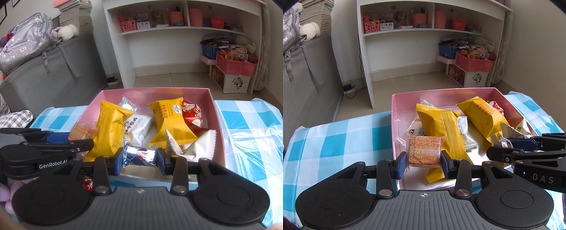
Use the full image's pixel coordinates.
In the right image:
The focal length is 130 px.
**Question:** So how far away from us is the blue-and-white checked cloth near (x=341, y=139) in this picture? [m]
**Answer:** 0.22

**Question:** Is the spot at pixel (x=530, y=62) or the spot at pixel (x=494, y=171) the nearer one?
**Answer:** spot at pixel (x=494, y=171)

**Question:** Range to the spot at pixel (x=469, y=129)? [m]
**Answer:** 0.25

**Question:** Which one's nearer, the spot at pixel (x=480, y=35) or the spot at pixel (x=478, y=121)?
**Answer:** spot at pixel (x=478, y=121)

**Question:** Could you figure out which of the spot at pixel (x=396, y=74) and the spot at pixel (x=421, y=97) is farther away?
**Answer:** spot at pixel (x=396, y=74)

